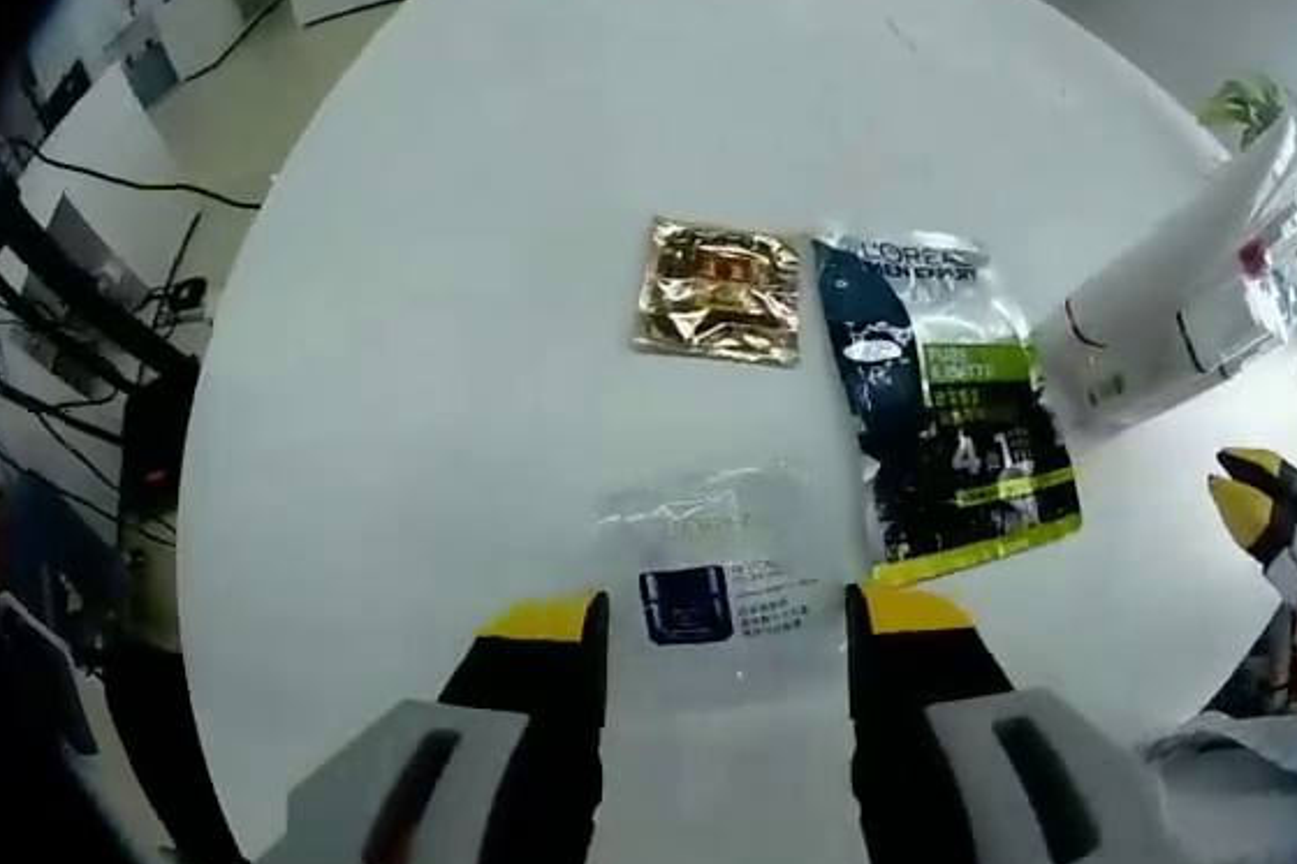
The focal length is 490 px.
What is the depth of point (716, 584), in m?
0.15
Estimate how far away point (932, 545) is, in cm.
16.3
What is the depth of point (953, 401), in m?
0.19
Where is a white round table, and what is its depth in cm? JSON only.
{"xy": [487, 154], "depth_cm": 20.6}
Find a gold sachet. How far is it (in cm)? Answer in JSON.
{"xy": [716, 288], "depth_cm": 19.4}
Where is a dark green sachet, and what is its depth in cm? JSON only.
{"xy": [941, 397], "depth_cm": 18.8}
